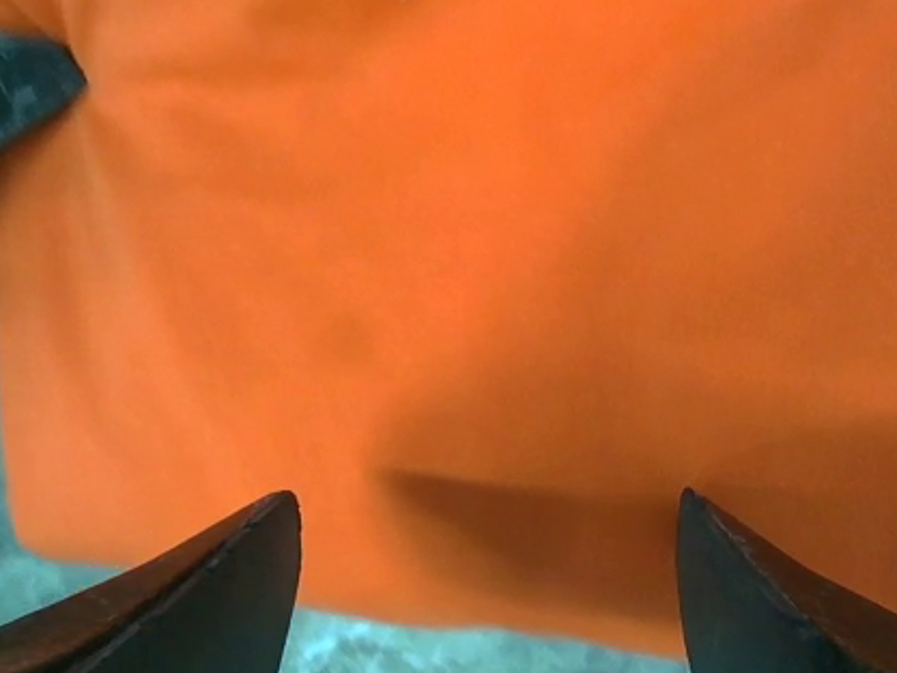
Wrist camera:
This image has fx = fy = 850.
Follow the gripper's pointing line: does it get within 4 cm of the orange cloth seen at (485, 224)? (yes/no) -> Yes
